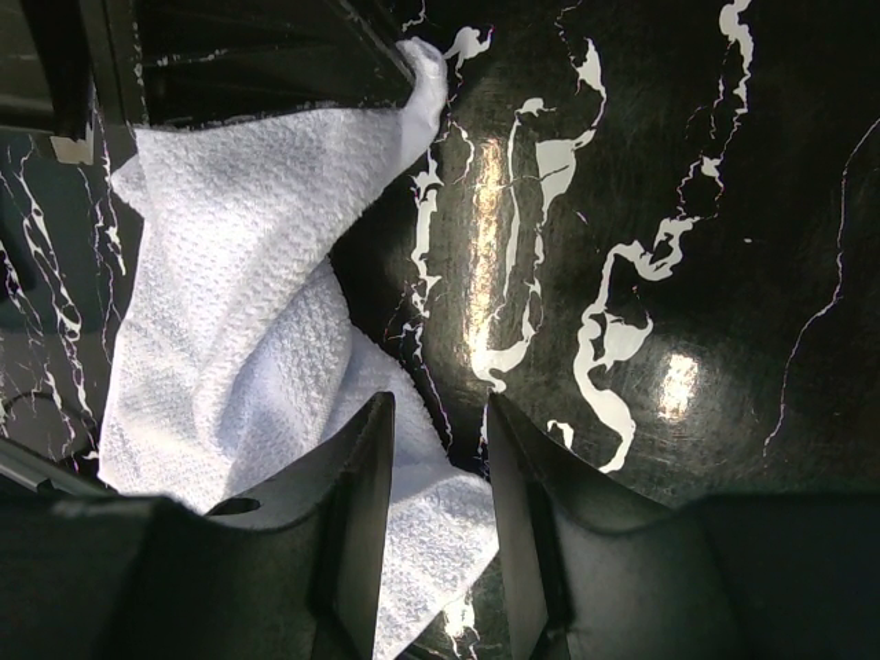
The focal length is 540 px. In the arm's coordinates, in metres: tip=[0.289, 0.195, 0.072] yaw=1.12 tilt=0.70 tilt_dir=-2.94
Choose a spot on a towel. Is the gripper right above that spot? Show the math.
Towel: at (242, 365)
Spot straight below the gripper: (515, 339)
Error right in the image: about -0.089 m
Error up in the image: about -0.007 m
Image right, in the arm's axes = (cos(yaw), sin(yaw)) = (cos(1.12), sin(1.12)) = (0.436, 0.900)
Image up, in the arm's axes = (-sin(yaw), cos(yaw)) = (-0.900, 0.436)
Move = error right * image right + error up * image up = -0.089 * (0.436, 0.900) + (-0.007) * (-0.900, 0.436) = (-0.033, -0.083) m
New position = tip + move = (0.289, 0.195) + (-0.033, -0.083) = (0.256, 0.112) m
Length of the move = sqrt((-0.033)^2 + (-0.083)^2) = 0.089 m
Lined up (within 0.02 m)? 0.089 >= 0.02, so no
